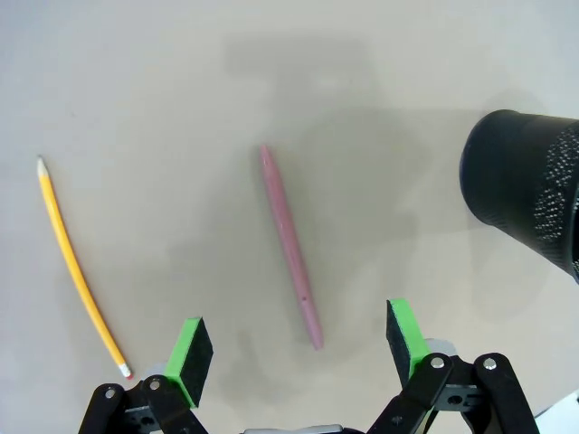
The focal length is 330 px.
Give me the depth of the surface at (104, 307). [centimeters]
21.0
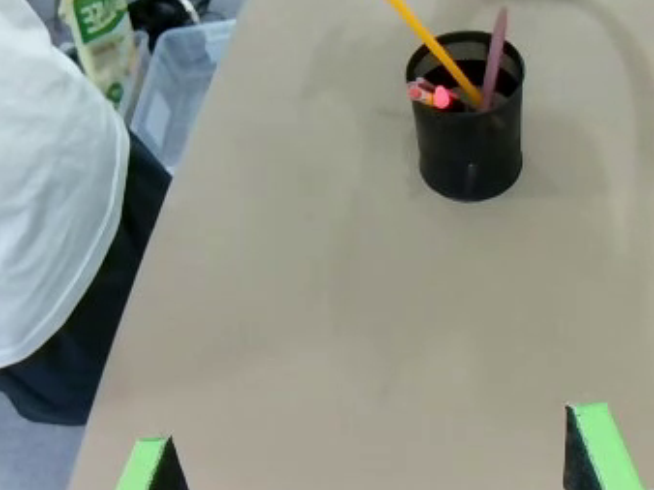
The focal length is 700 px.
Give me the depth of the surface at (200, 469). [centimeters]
45.7
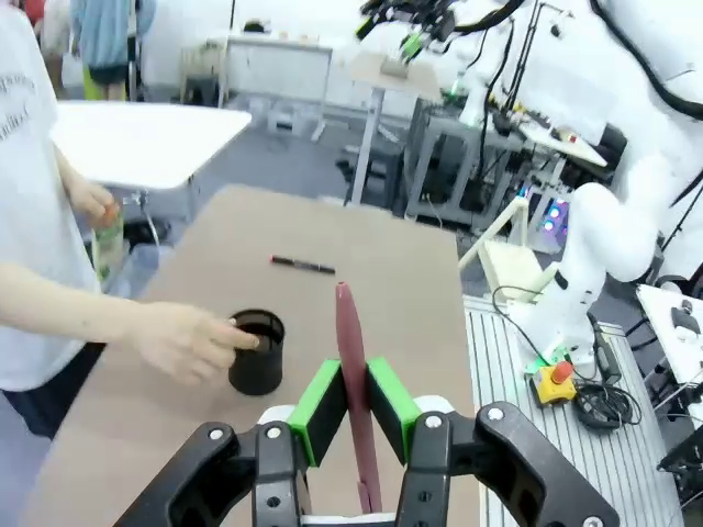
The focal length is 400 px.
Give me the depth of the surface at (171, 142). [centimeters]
111.8
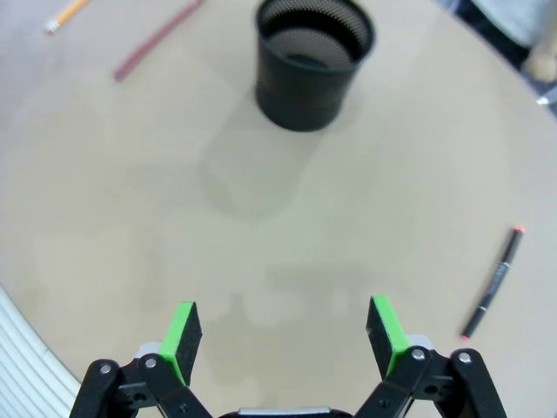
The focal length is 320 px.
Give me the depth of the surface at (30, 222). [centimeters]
24.7
